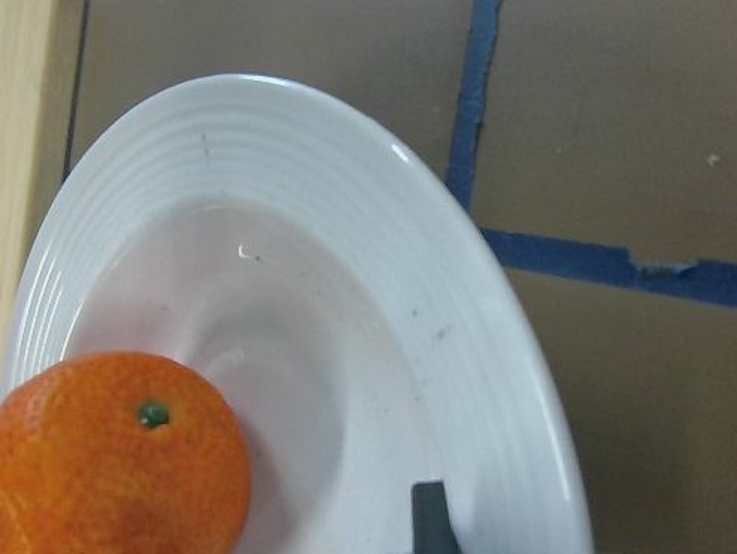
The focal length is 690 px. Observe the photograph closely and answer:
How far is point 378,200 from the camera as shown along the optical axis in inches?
5.48

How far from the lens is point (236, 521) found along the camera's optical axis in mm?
196

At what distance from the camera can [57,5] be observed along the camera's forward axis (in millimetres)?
350

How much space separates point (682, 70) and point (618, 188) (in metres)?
0.032

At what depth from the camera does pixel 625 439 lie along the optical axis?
0.167 m

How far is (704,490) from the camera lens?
15.6 centimetres

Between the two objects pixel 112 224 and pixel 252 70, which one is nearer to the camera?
pixel 112 224

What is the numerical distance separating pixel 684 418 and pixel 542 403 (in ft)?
0.218

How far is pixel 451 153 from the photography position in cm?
20.8

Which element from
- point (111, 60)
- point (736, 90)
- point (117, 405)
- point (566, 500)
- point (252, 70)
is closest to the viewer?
point (566, 500)

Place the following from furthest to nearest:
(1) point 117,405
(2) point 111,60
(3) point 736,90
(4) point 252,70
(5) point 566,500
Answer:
(2) point 111,60 → (4) point 252,70 → (1) point 117,405 → (3) point 736,90 → (5) point 566,500

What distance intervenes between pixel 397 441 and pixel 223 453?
5.6 centimetres

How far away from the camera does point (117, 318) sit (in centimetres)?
22.9

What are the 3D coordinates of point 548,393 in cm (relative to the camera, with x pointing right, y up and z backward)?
(3.0, -1.9, -11.3)

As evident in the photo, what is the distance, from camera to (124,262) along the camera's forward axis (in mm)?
217

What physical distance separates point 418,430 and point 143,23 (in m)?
0.250

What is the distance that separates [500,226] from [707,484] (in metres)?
0.084

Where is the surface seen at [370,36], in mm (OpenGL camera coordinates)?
(1, 80, -231)

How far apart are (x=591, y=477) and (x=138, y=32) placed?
27.4cm

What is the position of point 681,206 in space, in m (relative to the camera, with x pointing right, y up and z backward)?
(0.075, 0.017, -0.163)

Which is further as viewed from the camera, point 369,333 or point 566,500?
point 369,333

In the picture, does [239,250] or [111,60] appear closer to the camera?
[239,250]

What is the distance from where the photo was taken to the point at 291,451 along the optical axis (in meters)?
0.200
